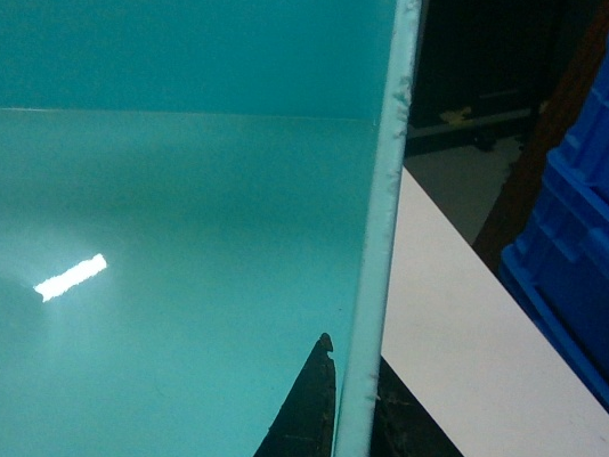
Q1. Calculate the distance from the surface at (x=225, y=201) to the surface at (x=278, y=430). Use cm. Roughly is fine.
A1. approximately 12 centimetres

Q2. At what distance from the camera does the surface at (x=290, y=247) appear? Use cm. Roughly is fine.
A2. approximately 17 centimetres

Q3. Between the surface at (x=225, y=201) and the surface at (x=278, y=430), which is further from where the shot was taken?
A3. the surface at (x=225, y=201)

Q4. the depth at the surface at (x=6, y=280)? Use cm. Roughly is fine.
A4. approximately 18 centimetres

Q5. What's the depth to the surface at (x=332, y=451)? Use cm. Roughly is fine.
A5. approximately 7 centimetres

